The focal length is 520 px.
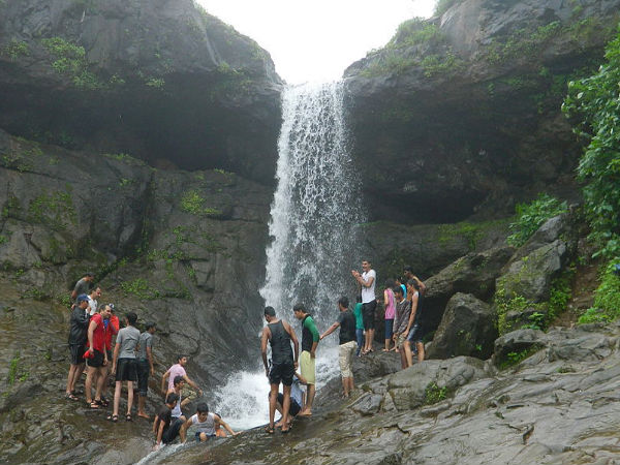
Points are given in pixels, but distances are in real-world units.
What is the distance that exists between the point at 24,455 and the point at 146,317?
6444mm

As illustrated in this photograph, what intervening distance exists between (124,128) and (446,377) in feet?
56.6

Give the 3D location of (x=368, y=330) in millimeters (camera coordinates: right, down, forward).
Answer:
(1310, 2191, 11648)

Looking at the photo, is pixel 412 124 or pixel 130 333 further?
pixel 412 124

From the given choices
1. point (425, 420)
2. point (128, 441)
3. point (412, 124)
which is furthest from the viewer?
point (412, 124)

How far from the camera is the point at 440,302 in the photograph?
13.2 metres

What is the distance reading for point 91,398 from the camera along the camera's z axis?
391 inches

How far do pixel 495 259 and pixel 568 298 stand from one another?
3.44 meters

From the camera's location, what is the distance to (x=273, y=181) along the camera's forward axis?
2159 centimetres

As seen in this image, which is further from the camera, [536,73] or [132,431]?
[536,73]

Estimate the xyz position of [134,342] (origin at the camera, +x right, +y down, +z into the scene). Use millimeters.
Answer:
(-3313, 2081, 9820)

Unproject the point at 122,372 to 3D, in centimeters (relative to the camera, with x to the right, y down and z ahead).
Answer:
(-351, 262, 972)

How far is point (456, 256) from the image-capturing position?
17.9 m

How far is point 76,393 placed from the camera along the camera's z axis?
10.1m

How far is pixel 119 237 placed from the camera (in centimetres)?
1755

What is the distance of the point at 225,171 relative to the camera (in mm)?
22016

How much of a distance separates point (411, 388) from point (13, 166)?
15.1 meters

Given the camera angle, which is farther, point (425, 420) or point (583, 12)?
point (583, 12)

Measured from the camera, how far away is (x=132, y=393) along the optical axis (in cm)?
990

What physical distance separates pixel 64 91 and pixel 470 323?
52.1 ft

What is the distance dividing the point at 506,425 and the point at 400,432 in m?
1.52

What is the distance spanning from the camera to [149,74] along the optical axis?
1870 cm

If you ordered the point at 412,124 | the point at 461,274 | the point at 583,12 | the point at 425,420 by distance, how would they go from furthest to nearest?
the point at 412,124, the point at 583,12, the point at 461,274, the point at 425,420
